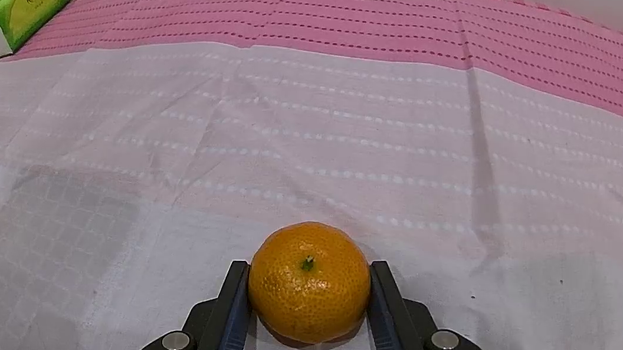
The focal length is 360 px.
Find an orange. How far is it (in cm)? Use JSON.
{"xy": [308, 278], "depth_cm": 9.9}
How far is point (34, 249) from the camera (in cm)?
13.6
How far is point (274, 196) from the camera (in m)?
0.151
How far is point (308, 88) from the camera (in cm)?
19.8
